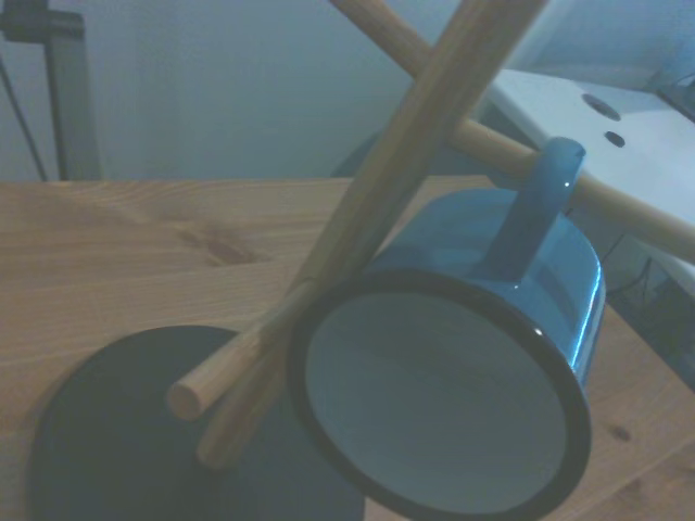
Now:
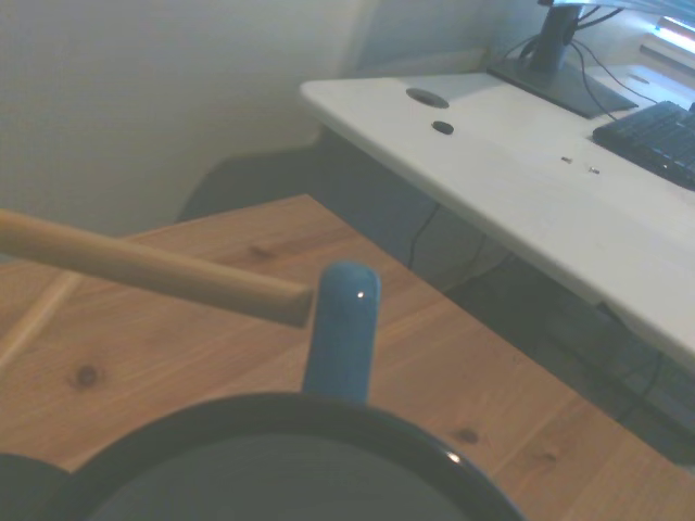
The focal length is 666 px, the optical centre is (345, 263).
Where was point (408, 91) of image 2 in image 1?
[584, 97]
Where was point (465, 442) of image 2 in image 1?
[618, 437]
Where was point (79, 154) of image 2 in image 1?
[273, 92]
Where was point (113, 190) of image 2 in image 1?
[289, 131]
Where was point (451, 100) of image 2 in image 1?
[622, 114]
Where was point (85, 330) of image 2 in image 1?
[306, 250]
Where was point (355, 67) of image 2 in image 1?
[531, 62]
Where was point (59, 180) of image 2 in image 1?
[249, 112]
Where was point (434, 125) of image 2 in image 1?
[607, 135]
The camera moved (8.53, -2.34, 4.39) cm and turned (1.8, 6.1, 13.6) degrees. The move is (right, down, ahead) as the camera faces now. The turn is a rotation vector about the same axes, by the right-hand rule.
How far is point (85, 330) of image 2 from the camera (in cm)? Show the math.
In image 1: (306, 250)
Lens distortion: small
Without the rotation = (306, 250) rotated by (-1.8, -6.1, -13.6) degrees = (235, 289)
Parallax in x = 235 - 85 = 150 px
Pixels from centre = 235 - 345 = -110 px
Depth = (focal length · move right - pixels from centre · move ahead) / parallax = (666 · 8.53 - (-110) · 4.39) / 150 = (5680.98 - (-482.9)) / 150 = 6163.88 / 150 = 41.1 cm
